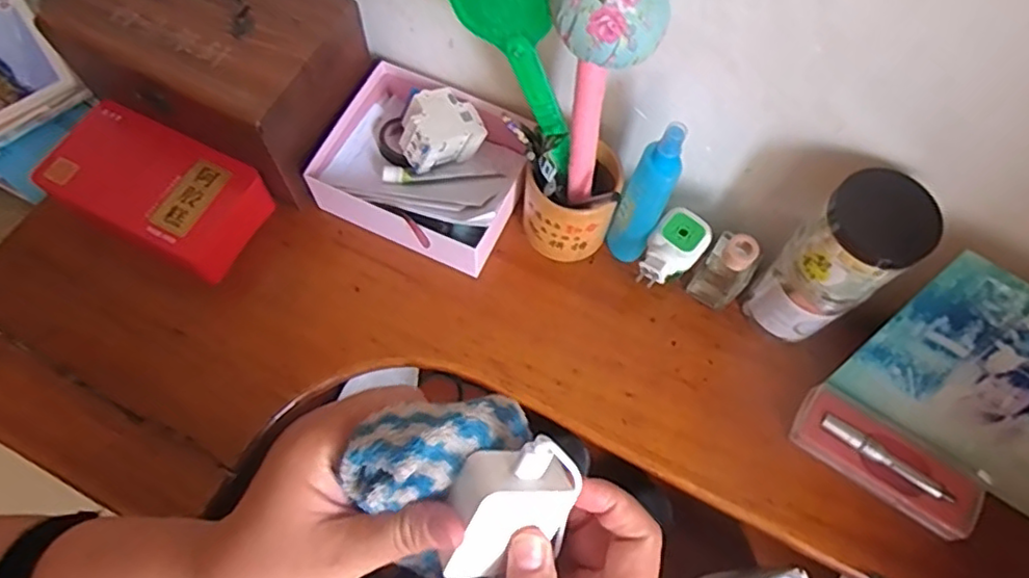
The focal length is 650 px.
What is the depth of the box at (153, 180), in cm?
67.7
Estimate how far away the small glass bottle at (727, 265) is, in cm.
65.5
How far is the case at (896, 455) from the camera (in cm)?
63.3
